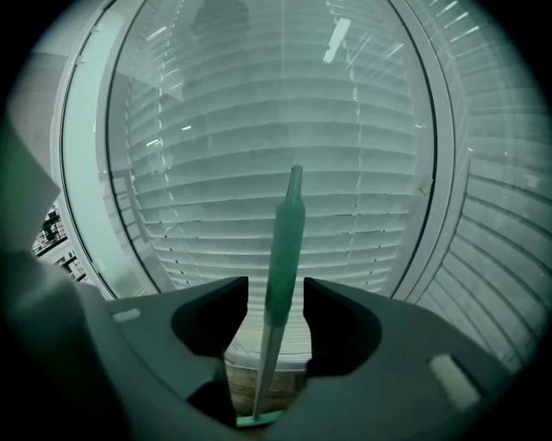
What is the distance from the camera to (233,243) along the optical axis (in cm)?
15.3

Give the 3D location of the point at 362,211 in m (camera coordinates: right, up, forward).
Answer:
(0.095, 0.005, 0.131)

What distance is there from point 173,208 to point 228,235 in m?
0.08

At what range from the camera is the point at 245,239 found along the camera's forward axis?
150mm

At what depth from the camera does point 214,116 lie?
106 mm

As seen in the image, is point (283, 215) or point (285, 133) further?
point (285, 133)

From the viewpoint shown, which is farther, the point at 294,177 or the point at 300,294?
the point at 300,294

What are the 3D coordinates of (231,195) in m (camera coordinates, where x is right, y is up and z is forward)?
(-0.049, 0.021, 0.134)

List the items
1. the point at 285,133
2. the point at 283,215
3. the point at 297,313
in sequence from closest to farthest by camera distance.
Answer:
the point at 283,215
the point at 285,133
the point at 297,313

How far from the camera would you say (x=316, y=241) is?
0.481ft

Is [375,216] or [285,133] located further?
[375,216]

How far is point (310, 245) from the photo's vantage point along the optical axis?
0.15 metres

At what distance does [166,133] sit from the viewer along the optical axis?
110 millimetres

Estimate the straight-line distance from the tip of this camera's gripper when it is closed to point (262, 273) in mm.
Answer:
66

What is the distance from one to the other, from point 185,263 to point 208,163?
15.3cm

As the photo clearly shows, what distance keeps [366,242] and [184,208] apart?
0.757 ft

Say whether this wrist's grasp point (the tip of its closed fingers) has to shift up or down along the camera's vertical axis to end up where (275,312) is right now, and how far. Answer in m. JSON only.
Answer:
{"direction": "down", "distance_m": 0.027}

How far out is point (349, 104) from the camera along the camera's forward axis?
0.10 meters

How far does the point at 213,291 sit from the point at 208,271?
0.14 meters

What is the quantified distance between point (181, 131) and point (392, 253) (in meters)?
0.31

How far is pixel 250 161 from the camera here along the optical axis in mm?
121

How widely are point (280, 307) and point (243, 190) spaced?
11.3 centimetres

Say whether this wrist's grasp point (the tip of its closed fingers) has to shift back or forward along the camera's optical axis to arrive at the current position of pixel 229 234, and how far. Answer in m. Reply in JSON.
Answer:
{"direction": "forward", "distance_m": 0.042}

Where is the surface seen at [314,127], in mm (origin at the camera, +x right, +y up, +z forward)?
(35, 84, 107)

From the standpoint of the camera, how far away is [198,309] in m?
0.05

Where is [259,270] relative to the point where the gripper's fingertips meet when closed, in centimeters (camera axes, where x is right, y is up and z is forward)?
(-1.8, -2.0, 5.8)

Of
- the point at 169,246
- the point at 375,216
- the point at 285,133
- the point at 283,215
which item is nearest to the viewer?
the point at 283,215
